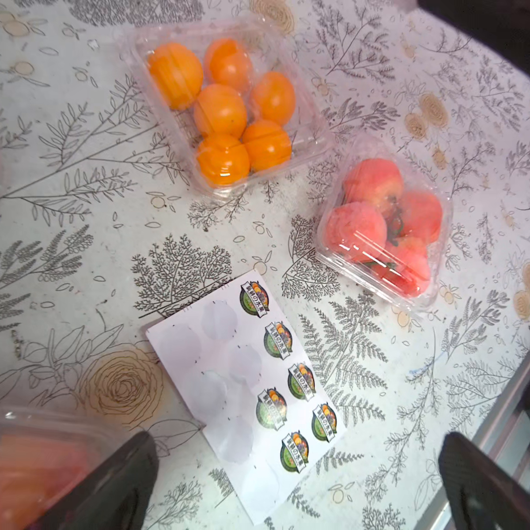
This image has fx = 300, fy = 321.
At what distance from the camera does the sticker sheet appear? Round it. Answer: 17cm
Would the sticker sheet go between two walls 3.6cm apart? Return a boolean. Answer: False
How long is the sticker sheet in actual size? Round it. Answer: 12cm
